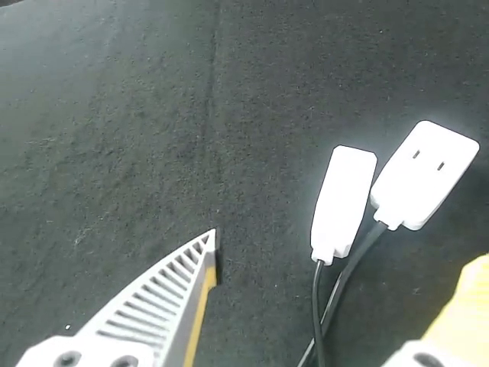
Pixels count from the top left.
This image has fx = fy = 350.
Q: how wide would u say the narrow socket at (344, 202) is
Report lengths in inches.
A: Roughly 0.9 inches.
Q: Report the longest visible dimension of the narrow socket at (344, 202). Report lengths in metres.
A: Roughly 0.060 metres.
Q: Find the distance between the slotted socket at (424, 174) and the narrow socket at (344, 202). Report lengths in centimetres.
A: Roughly 4.2 centimetres.
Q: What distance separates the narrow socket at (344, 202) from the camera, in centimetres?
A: Roughly 16.6 centimetres.
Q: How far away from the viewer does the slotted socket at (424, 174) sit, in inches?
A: Roughly 6.7 inches.
